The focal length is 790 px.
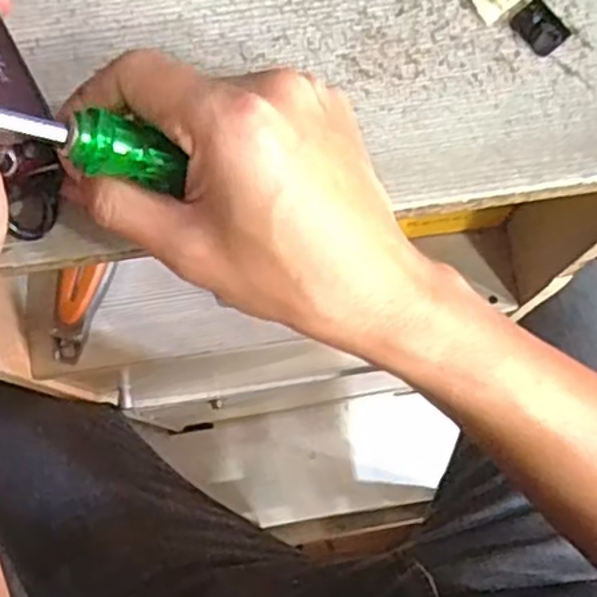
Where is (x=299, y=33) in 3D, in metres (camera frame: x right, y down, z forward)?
(0.001, -0.116, 0.350)

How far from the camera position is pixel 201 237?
279mm

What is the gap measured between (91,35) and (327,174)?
0.494 feet

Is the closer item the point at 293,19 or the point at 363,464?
the point at 293,19

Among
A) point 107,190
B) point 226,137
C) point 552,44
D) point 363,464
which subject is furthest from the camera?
point 363,464

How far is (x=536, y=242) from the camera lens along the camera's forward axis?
22.87 inches

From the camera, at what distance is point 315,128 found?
27.3 cm

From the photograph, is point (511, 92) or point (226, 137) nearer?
point (226, 137)

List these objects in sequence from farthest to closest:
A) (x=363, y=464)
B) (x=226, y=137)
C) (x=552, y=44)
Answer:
(x=363, y=464) > (x=552, y=44) > (x=226, y=137)

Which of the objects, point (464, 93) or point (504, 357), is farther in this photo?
point (464, 93)

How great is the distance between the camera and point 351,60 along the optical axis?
0.35 metres

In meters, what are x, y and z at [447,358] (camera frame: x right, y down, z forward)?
(0.056, 0.022, 0.292)

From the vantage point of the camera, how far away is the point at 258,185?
0.26 meters

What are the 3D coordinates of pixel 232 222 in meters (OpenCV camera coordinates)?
(-0.023, -0.026, 0.270)

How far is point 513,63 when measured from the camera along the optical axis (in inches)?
13.48

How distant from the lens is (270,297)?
11.06 inches

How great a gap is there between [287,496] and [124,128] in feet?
3.32

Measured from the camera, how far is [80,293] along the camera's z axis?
586 mm

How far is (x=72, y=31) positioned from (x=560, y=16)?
0.21 m

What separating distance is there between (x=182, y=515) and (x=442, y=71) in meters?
0.43

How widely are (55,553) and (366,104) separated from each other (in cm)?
44.1

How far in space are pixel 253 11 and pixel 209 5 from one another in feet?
0.07

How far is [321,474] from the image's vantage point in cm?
121.2
